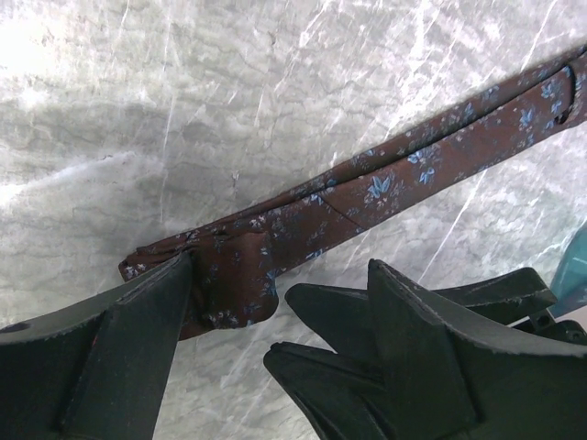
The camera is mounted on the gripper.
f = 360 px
From where the picture was taken, the spot at (546, 414) is about 4.9 cm away.
Between the spot at (17, 51) and the spot at (439, 47), the distance is 21.4 cm.
The segment joining the spot at (353, 247) and the spot at (369, 33) has a length of 12.1 cm.
The spot at (353, 247) sits 22.5 cm from the camera.
From the viewpoint of this photo, the spot at (439, 47) is 21.8 cm away.
The spot at (450, 139) and the spot at (546, 414) sit about 20.3 cm from each other.
